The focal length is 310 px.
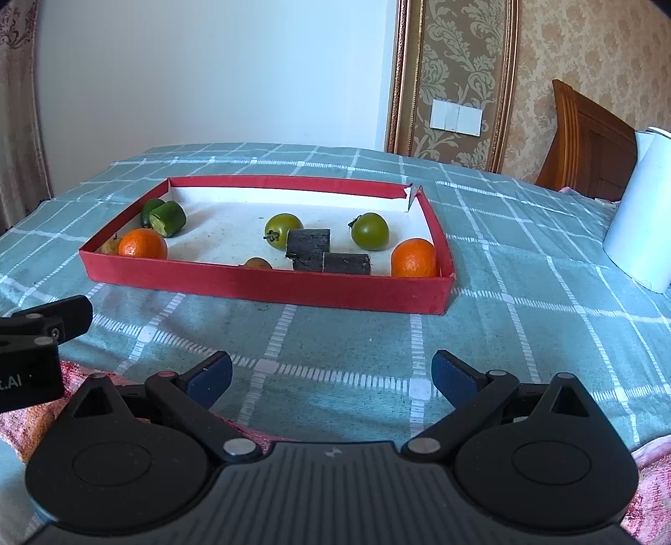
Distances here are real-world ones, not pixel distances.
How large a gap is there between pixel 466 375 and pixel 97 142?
1.185 metres

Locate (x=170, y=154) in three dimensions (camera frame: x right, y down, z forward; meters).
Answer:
(-0.371, -0.287, 0.608)

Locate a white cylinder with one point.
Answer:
(639,235)

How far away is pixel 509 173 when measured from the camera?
96.9 cm

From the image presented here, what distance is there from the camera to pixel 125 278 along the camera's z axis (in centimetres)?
22.2

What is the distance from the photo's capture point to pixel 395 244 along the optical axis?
0.307 metres

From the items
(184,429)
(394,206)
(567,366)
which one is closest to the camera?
(184,429)

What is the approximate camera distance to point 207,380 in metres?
0.102

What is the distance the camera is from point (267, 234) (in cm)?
27.2

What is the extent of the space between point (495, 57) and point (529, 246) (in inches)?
30.38

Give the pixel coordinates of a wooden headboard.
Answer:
[586, 143]

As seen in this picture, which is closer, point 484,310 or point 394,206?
point 484,310

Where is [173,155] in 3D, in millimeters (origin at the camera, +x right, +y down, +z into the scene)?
(-360, -281, 602)

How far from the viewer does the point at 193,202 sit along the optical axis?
0.367m

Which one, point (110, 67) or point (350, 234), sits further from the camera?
point (110, 67)

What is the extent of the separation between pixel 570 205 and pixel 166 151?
3.107 ft

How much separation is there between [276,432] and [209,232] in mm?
225

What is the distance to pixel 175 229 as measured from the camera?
11.40 inches

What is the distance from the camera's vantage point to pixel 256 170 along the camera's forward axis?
49.1cm

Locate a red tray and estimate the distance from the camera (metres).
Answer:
(269, 289), 0.216 metres
